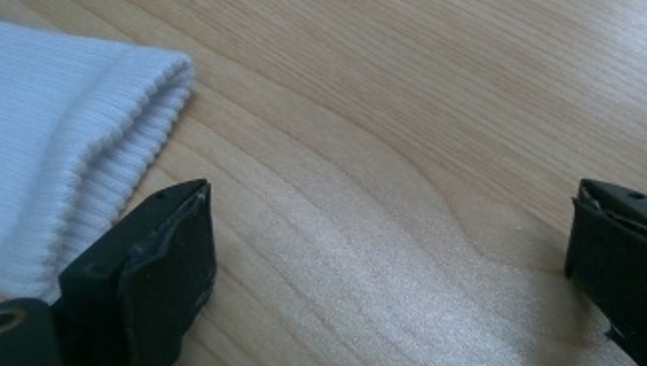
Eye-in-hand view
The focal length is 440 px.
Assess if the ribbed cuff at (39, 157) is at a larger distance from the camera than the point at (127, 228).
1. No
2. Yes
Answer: 2. Yes
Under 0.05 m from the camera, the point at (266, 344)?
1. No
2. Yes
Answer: 1. No
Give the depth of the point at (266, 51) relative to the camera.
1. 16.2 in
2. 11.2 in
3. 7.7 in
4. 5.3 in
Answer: 4. 5.3 in
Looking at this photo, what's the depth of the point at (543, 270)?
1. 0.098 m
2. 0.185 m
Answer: 1. 0.098 m
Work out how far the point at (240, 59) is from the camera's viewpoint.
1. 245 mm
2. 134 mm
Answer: 2. 134 mm
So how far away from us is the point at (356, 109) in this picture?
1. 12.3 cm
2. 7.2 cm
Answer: 1. 12.3 cm
